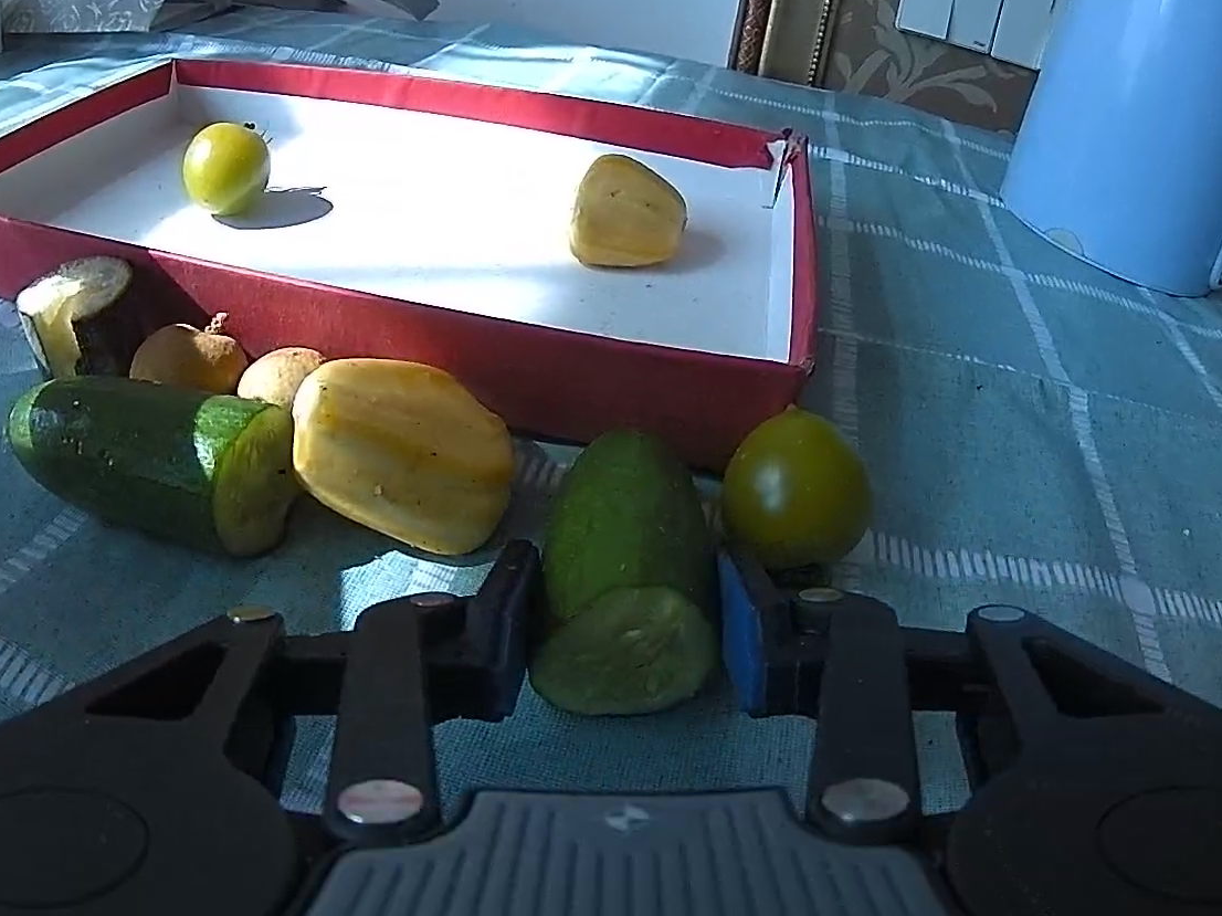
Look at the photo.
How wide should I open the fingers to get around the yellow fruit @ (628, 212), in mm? Something like 42 mm.
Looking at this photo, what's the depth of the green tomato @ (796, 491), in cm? About 17.2 cm from the camera.
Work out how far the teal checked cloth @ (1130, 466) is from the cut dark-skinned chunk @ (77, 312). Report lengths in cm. My estimate is 32.2 cm.
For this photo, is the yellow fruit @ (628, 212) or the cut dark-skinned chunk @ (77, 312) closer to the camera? Going with the cut dark-skinned chunk.
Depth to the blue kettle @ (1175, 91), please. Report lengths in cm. Roughly 34.5 cm.
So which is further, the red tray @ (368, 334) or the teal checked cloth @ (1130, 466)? The teal checked cloth is the more distant one.
